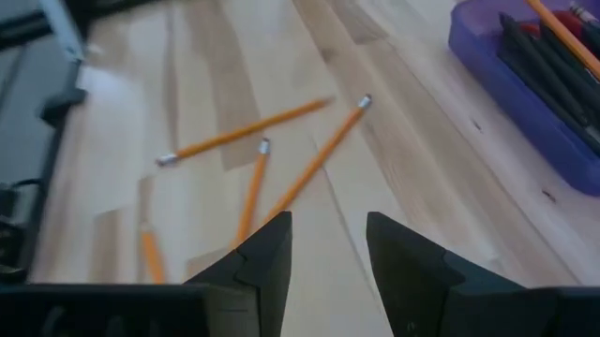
Estimate the camera's range to pixel (548, 194).
A. 365 millimetres
B. 598 millimetres
C. 223 millimetres
D. 981 millimetres
=> C. 223 millimetres
How far into the scene is pixel (310, 136), counting from the camera?
A. 290 millimetres
B. 596 millimetres
C. 1224 millimetres
=> A. 290 millimetres
Along the viewing direction, how far away is pixel (39, 30)?
A. 495 millimetres
B. 730 millimetres
C. 1077 millimetres
=> A. 495 millimetres
Compute the depth of pixel (168, 107) in camera coordinates.
A. 351 millimetres
B. 670 millimetres
C. 1279 millimetres
D. 184 millimetres
=> A. 351 millimetres
distance from camera to pixel (479, 190)?
A. 233 millimetres
B. 416 millimetres
=> A. 233 millimetres
